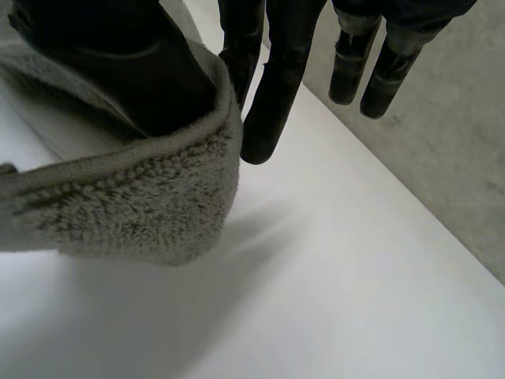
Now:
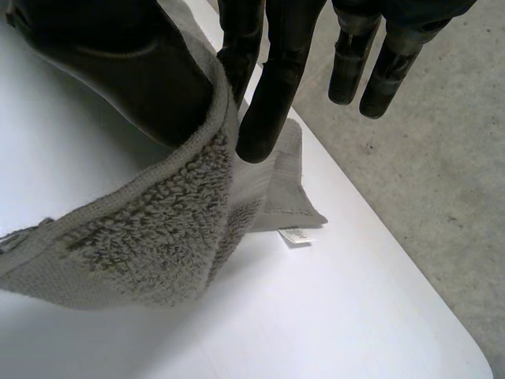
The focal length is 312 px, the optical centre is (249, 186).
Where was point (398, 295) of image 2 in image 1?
[443, 271]
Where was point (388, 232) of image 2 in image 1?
[422, 206]
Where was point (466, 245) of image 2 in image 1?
out of view
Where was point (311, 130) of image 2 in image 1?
[330, 110]
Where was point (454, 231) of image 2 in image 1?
[494, 198]
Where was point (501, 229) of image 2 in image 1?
out of view
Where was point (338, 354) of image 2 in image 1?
[394, 341]
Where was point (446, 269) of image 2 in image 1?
[488, 238]
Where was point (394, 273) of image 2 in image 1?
[435, 248]
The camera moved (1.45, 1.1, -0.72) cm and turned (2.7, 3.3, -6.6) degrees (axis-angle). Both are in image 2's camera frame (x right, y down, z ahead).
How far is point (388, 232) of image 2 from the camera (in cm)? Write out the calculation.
In image 1: (422, 206)
Lens distortion: small
With the camera's turn undone = (422, 206) rotated by (-2.7, -3.3, 6.6) degrees = (396, 238)
Shift in x = 396 - 388 = 8 px, too small to triangulate
Depth ≈ 62.5 cm
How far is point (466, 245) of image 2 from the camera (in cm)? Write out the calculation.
In image 1: out of view, so can't triangulate
Depth ≈ 56.9 cm
